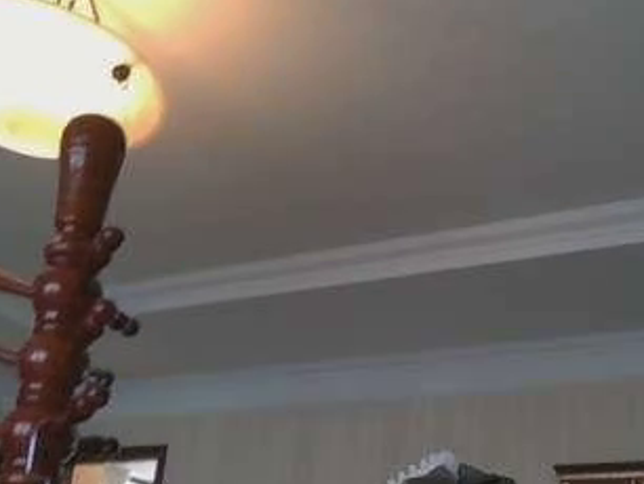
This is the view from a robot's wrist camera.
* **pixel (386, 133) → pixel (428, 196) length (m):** 0.43
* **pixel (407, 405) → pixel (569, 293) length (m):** 1.21
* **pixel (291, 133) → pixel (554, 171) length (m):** 0.89
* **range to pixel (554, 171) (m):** 2.77
